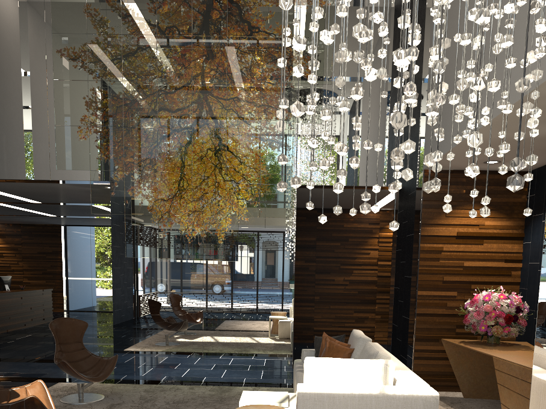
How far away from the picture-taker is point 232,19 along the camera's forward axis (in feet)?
24.3

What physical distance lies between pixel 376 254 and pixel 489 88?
8.87m

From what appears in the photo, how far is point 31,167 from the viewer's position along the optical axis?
8.22 metres

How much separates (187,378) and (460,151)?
444 cm

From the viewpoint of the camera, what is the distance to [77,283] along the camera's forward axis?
1710 cm

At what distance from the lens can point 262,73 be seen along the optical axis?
289 inches

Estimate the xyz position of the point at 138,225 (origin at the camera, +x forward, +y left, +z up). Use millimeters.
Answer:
(7143, 1811, -289)

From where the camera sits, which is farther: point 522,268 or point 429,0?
point 429,0

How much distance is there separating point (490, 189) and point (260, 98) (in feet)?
10.3

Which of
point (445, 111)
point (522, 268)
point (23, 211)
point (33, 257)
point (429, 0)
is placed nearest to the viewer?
point (445, 111)

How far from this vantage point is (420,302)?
647 centimetres

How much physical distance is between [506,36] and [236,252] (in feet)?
20.8

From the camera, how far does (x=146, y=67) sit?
738 centimetres

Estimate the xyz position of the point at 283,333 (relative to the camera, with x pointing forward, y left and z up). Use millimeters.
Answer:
(7820, -166, -1952)

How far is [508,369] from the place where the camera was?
15.1ft

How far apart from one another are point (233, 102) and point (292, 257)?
2.31 meters

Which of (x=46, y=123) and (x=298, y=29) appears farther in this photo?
(x=46, y=123)

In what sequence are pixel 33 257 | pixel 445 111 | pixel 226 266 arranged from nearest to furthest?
pixel 445 111 → pixel 226 266 → pixel 33 257

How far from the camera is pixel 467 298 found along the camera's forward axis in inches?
254

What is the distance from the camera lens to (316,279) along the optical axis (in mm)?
10808

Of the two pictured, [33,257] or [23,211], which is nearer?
[23,211]

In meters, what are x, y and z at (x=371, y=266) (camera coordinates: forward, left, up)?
(10.80, -2.04, -1.27)

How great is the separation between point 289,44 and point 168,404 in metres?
4.48
